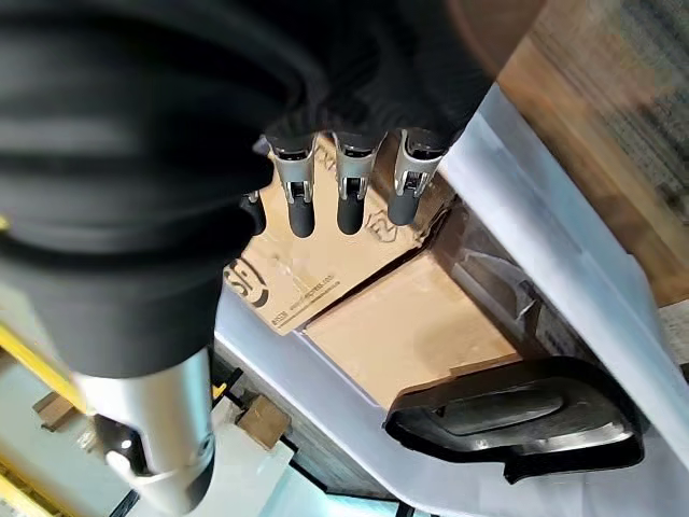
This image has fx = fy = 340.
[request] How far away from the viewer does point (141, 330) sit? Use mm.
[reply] About 61 millimeters from the camera.
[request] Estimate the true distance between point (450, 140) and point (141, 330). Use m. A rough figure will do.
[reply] They're about 0.10 meters apart.
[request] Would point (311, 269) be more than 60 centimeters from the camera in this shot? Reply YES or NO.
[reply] NO.
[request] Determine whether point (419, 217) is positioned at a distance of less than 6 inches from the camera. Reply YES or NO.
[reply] NO.
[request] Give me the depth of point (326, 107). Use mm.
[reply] Roughly 76 millimeters.
